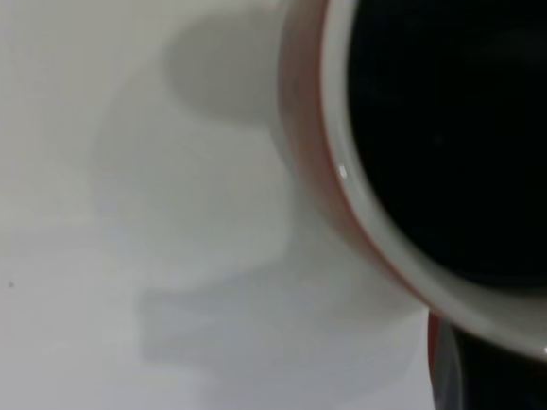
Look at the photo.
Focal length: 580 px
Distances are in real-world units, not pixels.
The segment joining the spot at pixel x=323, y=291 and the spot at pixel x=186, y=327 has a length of 47 mm.
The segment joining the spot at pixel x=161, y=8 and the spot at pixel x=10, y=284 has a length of 101 mm.
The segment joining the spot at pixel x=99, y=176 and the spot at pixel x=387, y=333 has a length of 105 mm.
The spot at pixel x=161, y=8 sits 174 mm from the camera.
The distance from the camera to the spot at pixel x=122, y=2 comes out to 174 mm.
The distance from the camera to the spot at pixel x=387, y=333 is 187 mm.
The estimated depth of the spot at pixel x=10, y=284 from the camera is 193 mm.
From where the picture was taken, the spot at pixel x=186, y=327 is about 191 mm away.
